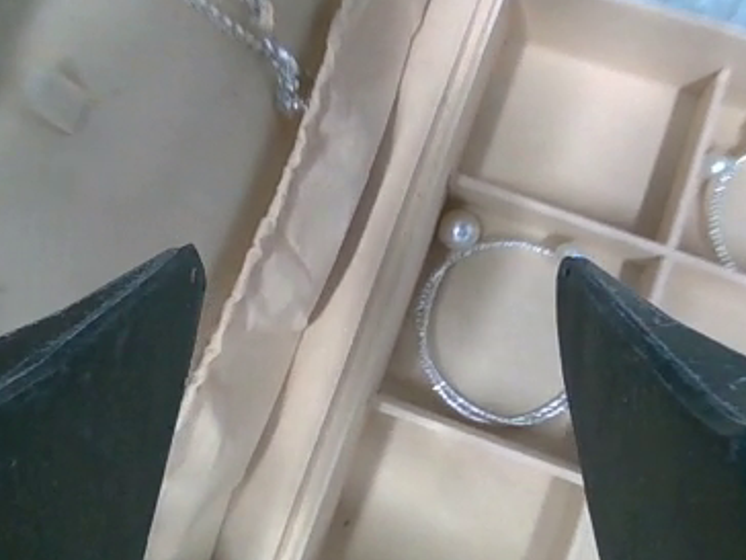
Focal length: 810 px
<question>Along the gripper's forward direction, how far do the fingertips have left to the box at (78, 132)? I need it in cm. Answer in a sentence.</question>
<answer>Measured along the approach axis, the fingertips are short of the box at (78, 132) by 2.2 cm.</answer>
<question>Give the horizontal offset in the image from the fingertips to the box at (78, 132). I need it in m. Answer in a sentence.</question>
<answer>The lateral move that lines the hand up with the box at (78, 132) is 0.057 m left.</answer>
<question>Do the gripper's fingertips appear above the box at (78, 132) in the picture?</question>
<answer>No.</answer>
